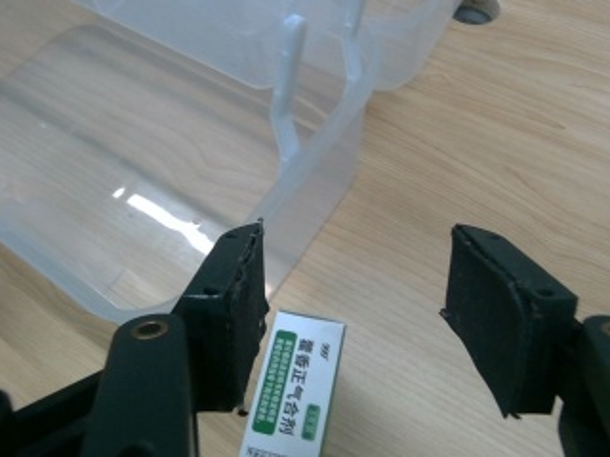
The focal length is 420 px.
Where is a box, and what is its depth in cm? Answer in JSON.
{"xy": [290, 414], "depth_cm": 14.3}
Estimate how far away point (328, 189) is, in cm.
26.0
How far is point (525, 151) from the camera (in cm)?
30.1
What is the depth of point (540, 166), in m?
0.295
